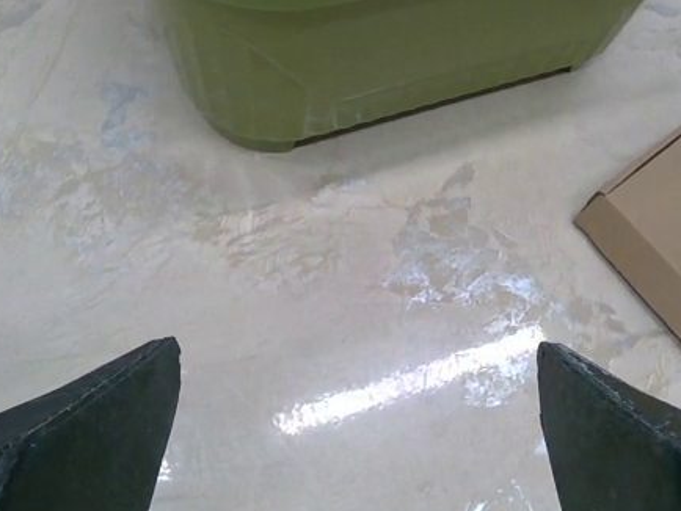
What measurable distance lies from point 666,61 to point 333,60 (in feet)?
1.09

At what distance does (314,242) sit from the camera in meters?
0.40

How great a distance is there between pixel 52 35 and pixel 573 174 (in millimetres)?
389

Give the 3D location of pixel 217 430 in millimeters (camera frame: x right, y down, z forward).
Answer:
(-69, 99, 352)

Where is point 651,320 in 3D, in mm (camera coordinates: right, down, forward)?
(213, 45, 401)

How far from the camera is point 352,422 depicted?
1.179 feet

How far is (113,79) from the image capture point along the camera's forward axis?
0.44m

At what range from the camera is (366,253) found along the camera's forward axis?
1.320 ft

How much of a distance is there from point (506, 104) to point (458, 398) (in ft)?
0.76

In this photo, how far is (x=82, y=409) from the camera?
4.06 inches

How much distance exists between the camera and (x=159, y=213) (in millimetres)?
401

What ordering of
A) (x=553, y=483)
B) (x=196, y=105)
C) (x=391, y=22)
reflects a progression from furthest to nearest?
(x=196, y=105)
(x=553, y=483)
(x=391, y=22)

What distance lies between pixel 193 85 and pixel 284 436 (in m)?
0.21

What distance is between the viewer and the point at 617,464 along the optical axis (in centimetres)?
9.4

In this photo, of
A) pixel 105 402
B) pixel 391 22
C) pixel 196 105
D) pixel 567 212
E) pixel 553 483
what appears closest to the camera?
pixel 105 402

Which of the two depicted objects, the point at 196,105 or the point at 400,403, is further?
the point at 196,105

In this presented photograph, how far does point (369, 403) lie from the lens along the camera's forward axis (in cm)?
36.4

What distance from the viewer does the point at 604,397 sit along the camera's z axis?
10.1 cm

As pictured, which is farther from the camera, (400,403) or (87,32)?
(87,32)

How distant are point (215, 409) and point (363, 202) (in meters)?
0.16

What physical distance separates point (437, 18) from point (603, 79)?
22.5 centimetres

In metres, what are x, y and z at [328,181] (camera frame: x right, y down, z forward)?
(-0.007, -0.051, 0.421)

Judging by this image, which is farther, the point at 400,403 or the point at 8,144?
the point at 8,144
